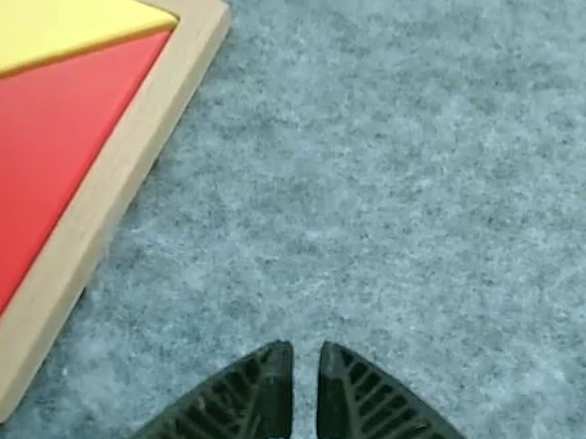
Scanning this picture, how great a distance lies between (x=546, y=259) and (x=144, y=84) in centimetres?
11.5

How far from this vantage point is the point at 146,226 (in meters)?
0.16

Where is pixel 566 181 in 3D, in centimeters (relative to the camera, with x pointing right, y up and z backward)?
(7.6, 1.1, -16.4)

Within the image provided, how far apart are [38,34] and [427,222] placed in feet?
0.38

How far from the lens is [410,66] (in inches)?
6.94

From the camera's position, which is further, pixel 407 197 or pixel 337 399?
pixel 407 197

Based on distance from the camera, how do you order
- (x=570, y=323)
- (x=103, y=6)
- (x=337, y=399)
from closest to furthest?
1. (x=337, y=399)
2. (x=570, y=323)
3. (x=103, y=6)

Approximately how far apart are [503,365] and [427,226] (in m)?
0.04

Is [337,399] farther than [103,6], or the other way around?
[103,6]

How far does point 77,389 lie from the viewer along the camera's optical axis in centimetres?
14.7

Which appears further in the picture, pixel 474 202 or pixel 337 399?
pixel 474 202

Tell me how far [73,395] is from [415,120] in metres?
0.11

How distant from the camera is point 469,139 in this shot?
0.17 metres

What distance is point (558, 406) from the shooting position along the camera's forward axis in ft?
0.47

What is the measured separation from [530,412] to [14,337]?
122 millimetres

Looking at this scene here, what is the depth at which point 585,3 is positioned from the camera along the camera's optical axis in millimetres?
184

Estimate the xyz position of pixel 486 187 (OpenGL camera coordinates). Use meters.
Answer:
(0.053, 0.009, -0.164)

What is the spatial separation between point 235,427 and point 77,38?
0.382 feet

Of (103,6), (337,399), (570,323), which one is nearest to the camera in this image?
(337,399)

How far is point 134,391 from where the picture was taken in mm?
146

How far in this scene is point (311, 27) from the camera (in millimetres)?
181

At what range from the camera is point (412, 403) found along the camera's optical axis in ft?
0.34

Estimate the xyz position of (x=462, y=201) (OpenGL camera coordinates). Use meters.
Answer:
(0.046, 0.005, -0.163)
